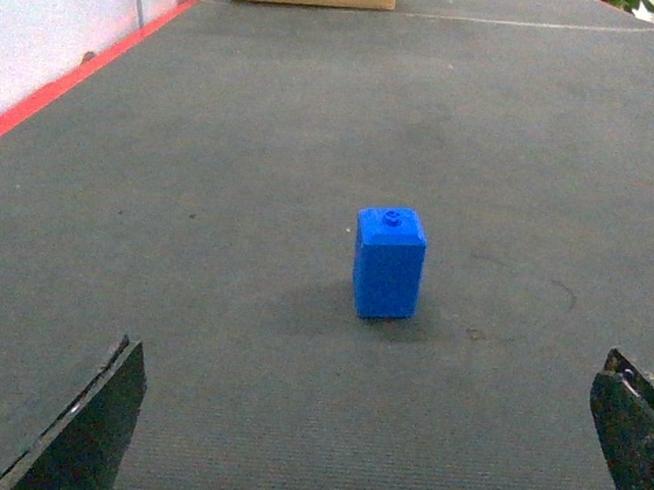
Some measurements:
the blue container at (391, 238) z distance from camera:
39.0 cm
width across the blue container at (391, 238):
4.9 cm
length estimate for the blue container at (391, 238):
8.4 cm
